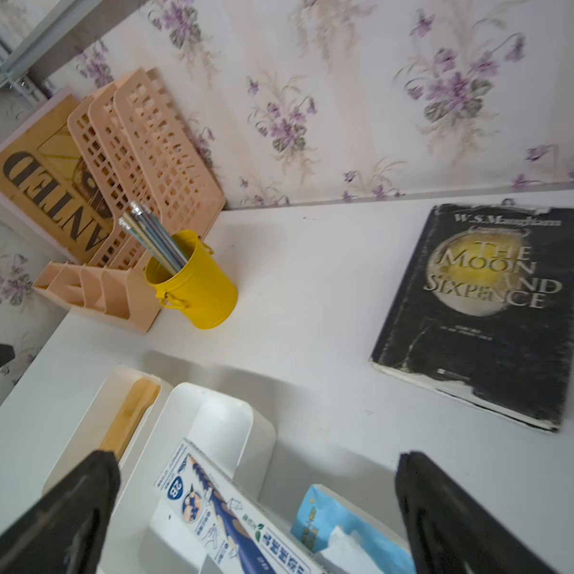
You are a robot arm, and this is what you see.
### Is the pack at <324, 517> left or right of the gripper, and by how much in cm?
5.6 right

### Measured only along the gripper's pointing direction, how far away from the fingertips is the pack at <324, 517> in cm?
8.6

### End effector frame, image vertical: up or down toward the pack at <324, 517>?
down

